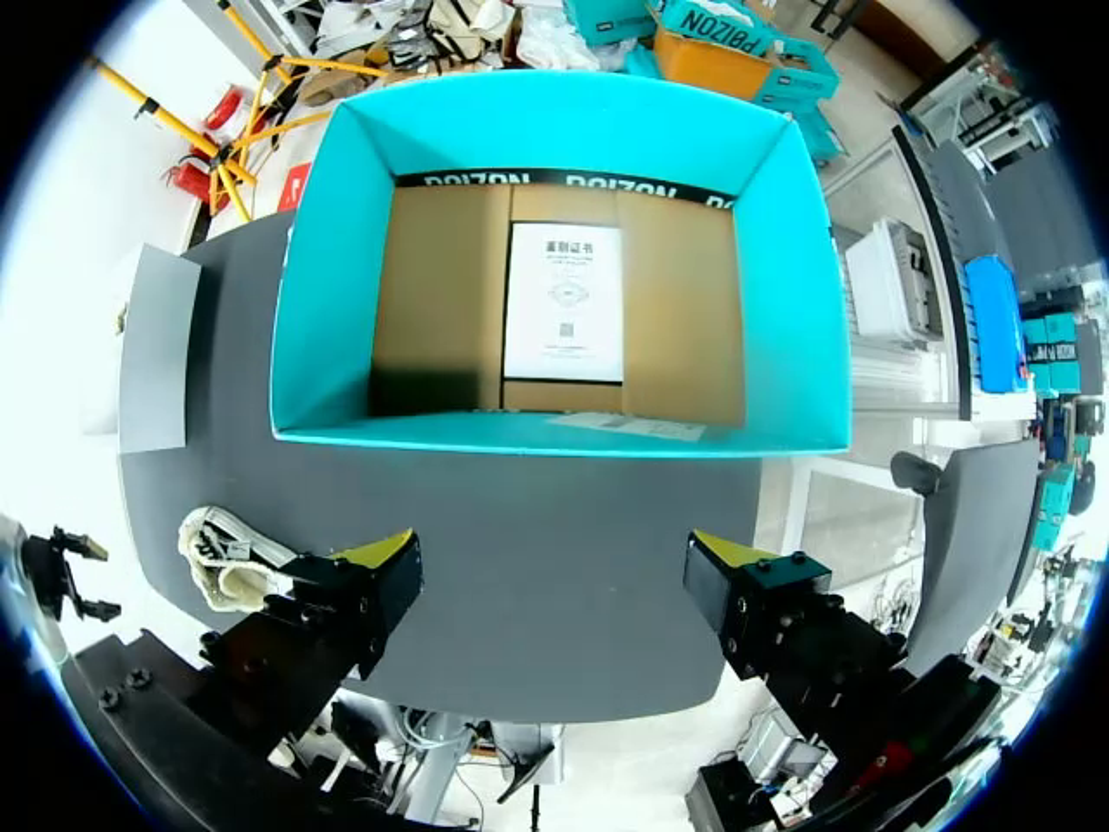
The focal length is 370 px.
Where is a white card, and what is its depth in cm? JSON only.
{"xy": [564, 304], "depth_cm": 34.6}
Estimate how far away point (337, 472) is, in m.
0.350
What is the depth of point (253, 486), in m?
0.349
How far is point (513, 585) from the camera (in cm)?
35.3
